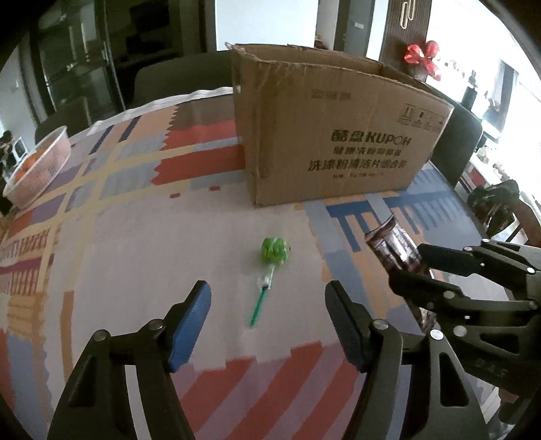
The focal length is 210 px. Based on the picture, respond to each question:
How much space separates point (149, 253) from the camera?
186mm

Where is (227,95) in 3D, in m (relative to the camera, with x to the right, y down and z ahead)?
(-0.102, -0.337, 0.437)

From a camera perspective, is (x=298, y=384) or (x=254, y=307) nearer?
(x=298, y=384)

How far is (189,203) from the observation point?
224mm

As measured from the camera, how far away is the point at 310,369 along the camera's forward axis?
13.4 centimetres

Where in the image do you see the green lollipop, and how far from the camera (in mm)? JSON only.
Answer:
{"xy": [274, 252], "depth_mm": 168}

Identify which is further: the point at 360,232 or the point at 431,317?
the point at 360,232

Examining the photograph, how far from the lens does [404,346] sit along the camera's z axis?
0.060m

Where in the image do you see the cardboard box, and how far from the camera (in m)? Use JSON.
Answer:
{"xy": [338, 135], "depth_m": 0.157}

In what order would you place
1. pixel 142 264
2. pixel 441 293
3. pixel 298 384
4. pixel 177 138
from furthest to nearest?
pixel 177 138, pixel 142 264, pixel 298 384, pixel 441 293

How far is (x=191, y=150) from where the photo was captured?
28.7 centimetres

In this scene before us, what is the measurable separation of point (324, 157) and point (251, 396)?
210 millimetres

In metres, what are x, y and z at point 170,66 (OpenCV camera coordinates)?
(-0.318, -0.537, 0.466)

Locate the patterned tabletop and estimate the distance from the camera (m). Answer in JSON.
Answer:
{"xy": [135, 220], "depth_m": 0.209}

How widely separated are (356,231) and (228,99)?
421mm

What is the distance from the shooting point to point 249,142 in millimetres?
169

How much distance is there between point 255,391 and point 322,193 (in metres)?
0.202

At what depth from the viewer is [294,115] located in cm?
13.5

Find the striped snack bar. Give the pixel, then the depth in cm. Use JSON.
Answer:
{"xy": [392, 240], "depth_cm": 12.6}

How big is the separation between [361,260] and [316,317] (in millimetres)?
74

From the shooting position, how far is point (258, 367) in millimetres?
134
